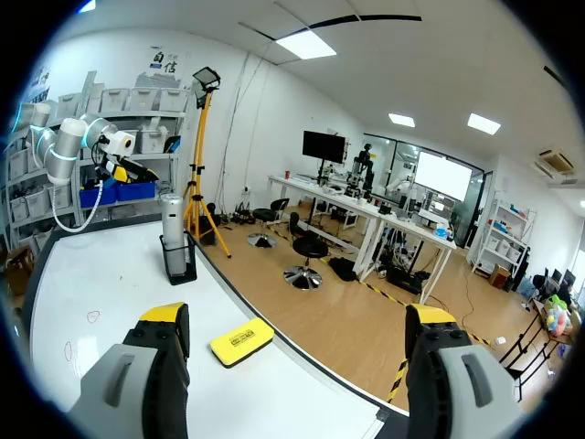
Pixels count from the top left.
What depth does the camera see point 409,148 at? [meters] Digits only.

4.658

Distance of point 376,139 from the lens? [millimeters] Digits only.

5163

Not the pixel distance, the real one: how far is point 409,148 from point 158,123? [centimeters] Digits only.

585.7

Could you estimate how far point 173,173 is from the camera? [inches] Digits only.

72.2

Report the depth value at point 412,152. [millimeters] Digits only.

4625

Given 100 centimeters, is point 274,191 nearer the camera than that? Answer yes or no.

No

